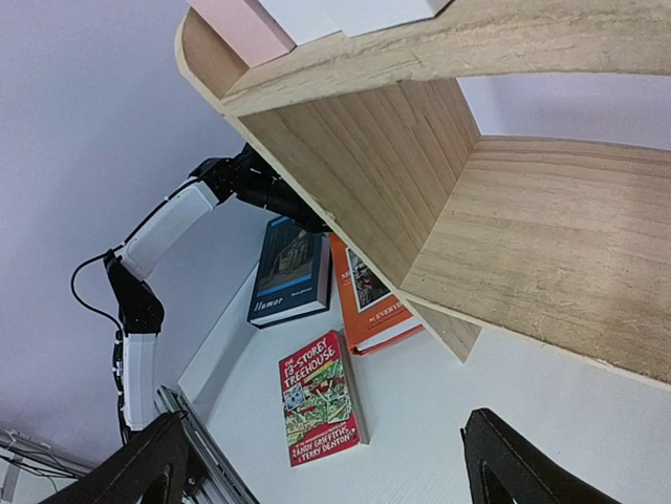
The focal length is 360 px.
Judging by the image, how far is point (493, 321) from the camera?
9.57 inches

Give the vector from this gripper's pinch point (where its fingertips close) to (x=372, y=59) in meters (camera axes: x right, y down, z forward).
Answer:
(0.014, -0.109, 0.003)

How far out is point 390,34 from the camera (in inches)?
3.66

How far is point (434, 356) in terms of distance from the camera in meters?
0.478

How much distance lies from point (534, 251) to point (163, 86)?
0.723m

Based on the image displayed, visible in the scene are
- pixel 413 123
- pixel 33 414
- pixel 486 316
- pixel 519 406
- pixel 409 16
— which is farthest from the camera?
pixel 33 414

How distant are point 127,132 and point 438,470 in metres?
0.780

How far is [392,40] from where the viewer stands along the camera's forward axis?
8.9cm

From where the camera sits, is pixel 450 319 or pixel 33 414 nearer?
pixel 450 319

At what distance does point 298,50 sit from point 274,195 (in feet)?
1.516

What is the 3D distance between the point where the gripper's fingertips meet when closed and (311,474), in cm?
47.0

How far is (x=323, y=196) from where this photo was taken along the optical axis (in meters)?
0.240

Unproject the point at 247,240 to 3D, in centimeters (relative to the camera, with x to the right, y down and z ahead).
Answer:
(-19.2, -2.8, 85.0)

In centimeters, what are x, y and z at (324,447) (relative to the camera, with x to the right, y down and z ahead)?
(-0.5, 28.2, 47.0)

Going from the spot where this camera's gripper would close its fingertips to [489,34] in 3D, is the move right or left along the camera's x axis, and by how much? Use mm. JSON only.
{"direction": "right", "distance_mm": 37}

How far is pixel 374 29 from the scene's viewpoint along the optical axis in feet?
0.327

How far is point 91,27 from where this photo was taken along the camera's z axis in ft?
1.658

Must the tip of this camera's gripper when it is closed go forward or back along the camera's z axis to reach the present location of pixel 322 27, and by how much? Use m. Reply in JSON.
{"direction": "forward", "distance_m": 0.032}

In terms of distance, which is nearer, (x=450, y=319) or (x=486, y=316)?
(x=486, y=316)

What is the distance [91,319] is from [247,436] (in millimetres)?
406

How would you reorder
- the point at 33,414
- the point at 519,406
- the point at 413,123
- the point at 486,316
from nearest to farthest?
the point at 486,316
the point at 413,123
the point at 519,406
the point at 33,414

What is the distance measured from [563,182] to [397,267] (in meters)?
0.168

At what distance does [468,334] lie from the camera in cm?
43.0

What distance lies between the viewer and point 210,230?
0.785 meters

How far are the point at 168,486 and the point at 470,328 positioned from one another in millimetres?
420

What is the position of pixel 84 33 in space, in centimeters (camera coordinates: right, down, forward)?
(-47.3, -42.6, 49.8)

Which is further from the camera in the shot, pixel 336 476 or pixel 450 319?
pixel 336 476
